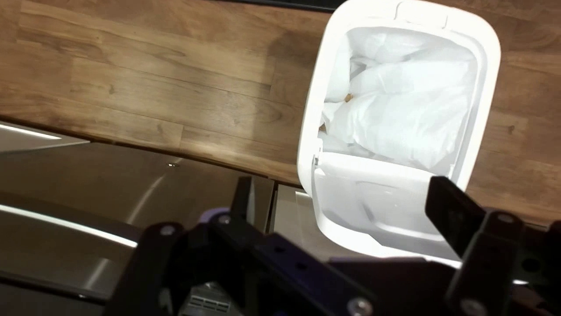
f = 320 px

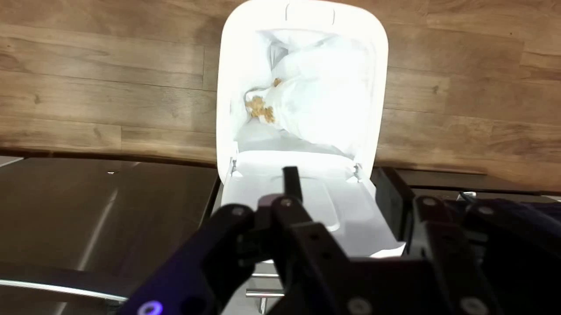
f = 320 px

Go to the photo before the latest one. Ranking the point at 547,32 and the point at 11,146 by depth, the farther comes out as the point at 547,32.
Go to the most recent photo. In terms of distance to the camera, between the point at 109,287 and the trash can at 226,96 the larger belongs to the trash can at 226,96.
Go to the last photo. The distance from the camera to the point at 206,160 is 122 centimetres.
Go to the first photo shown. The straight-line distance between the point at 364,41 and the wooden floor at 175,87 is 73 centimetres.
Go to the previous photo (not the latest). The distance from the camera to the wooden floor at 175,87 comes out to 115 centimetres.
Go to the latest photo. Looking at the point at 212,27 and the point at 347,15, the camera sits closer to the point at 347,15.
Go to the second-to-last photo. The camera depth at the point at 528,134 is 117 centimetres.
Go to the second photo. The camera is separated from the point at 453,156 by 131 centimetres.
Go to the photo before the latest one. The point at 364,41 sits 68 centimetres from the camera.
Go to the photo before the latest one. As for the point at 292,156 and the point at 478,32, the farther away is the point at 292,156.
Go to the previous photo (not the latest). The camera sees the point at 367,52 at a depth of 76 centimetres.
